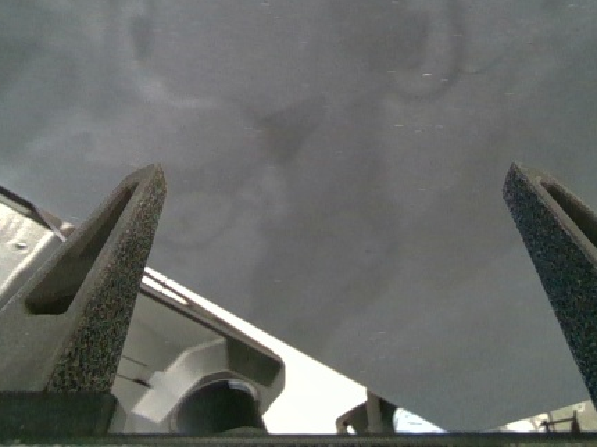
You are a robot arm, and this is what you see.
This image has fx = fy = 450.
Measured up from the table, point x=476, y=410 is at 0.0 cm.
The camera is 20.0 cm above the table.
